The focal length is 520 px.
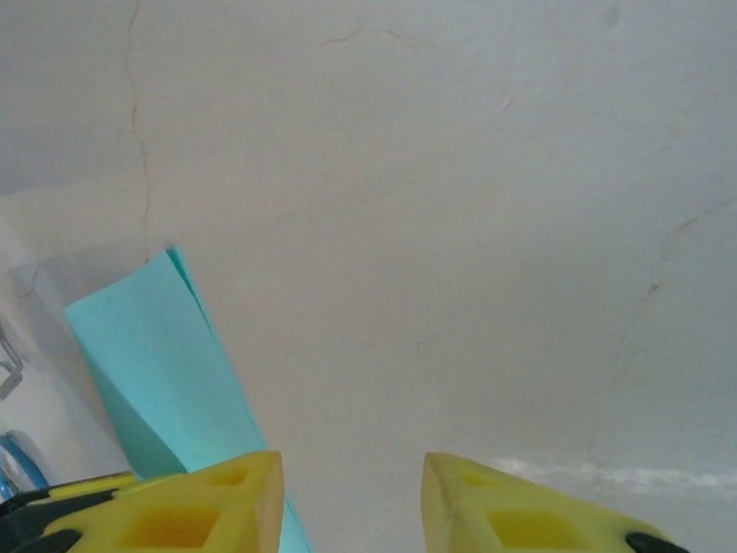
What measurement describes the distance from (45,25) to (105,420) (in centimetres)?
20.7

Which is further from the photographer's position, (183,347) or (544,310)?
(183,347)

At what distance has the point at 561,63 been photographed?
0.094m

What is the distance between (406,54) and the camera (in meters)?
0.112

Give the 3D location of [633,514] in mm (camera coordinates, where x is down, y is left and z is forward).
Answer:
(51, -57, 110)

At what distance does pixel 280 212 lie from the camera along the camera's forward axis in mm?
150

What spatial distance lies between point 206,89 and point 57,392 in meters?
0.274

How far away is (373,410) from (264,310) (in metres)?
0.048

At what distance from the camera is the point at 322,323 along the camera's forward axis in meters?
0.153

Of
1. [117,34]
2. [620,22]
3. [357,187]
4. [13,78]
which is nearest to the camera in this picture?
[620,22]

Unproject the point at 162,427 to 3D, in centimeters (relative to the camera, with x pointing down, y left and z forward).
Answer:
(7.4, 10.0, 24.4)

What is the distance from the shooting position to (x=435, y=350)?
13.0 centimetres

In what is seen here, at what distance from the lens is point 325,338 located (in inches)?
6.06

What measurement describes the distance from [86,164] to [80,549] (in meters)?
0.195

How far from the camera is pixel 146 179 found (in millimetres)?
188

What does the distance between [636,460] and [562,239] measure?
4.8 cm

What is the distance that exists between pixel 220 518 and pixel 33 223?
267mm

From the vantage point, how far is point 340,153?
0.130 m

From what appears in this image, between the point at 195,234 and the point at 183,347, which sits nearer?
the point at 195,234

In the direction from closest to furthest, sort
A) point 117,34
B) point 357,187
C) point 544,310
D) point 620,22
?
point 620,22
point 544,310
point 357,187
point 117,34

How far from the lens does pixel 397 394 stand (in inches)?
5.62

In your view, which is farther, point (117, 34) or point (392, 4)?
point (117, 34)

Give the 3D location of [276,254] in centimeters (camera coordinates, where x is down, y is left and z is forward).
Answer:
(-0.7, 2.8, 15.6)
